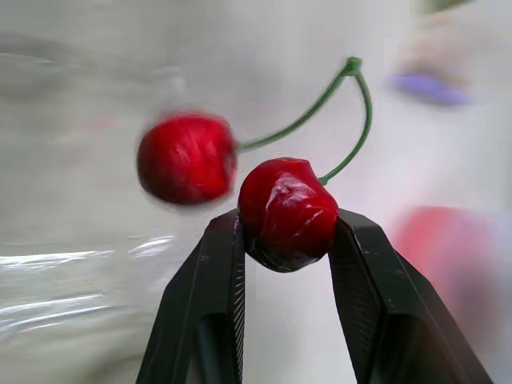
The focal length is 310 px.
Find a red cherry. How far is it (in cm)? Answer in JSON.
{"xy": [286, 210], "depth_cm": 8.2}
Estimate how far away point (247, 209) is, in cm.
8.7
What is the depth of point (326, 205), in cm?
8.5
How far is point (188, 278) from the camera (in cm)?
6.6
